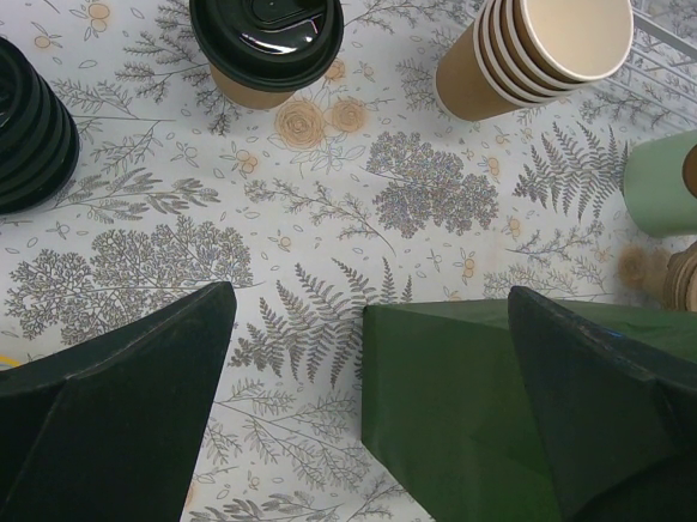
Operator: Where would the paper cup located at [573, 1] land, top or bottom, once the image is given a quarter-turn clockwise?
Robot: Bottom
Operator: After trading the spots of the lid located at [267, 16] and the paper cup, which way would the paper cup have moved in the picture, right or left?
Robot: Left
